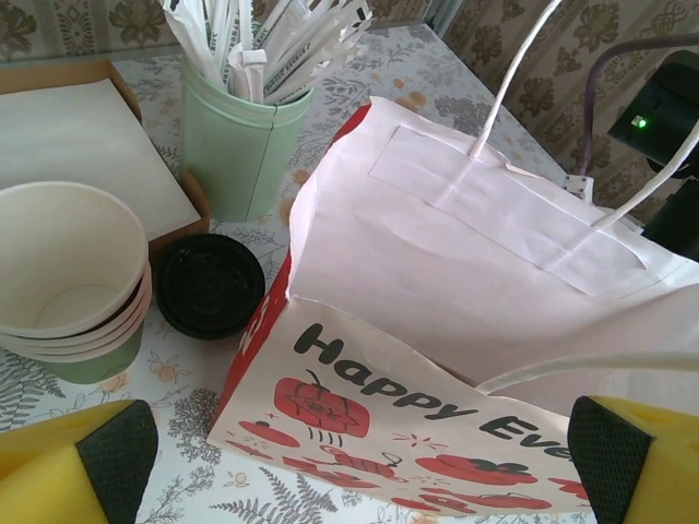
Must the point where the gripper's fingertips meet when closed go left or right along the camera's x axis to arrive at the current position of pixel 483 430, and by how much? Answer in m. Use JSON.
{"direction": "right", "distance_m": 0.047}

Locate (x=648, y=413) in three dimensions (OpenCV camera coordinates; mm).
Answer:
(56, 29, 80)

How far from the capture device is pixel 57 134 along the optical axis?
0.376 metres

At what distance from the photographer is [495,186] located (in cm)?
21.7

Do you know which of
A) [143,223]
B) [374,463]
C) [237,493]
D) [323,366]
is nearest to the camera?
[323,366]

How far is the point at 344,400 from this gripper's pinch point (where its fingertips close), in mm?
77

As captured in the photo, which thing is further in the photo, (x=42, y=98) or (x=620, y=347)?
(x=42, y=98)

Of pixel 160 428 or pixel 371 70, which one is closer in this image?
pixel 160 428

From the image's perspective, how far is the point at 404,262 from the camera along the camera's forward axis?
0.928ft

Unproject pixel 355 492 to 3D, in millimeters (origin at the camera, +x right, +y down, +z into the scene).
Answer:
(2, 193, 354)

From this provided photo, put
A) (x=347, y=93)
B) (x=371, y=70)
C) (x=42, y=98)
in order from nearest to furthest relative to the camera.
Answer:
(x=42, y=98) < (x=347, y=93) < (x=371, y=70)

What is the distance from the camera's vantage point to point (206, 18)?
339mm

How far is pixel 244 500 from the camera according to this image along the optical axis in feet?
1.061

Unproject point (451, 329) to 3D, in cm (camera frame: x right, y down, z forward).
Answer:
(7.7, 5.2, 33.2)

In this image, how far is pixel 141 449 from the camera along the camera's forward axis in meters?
0.090

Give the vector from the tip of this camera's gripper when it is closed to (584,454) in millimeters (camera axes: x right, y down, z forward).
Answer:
(47, 6, -5)

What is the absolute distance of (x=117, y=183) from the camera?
1.218 ft

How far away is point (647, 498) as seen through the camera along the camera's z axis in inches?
2.79

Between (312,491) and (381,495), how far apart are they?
5.7 cm

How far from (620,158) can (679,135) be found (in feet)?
1.507

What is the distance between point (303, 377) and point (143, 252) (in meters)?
0.124

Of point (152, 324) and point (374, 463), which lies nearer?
point (374, 463)

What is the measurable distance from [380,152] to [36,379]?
30.6 cm

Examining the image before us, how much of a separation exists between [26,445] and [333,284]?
0.246 m

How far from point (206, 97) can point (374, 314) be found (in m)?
0.210

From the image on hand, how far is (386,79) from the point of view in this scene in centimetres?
66.2

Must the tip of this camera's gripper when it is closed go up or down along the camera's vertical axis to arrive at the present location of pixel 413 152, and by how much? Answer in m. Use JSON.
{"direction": "up", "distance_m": 0.090}
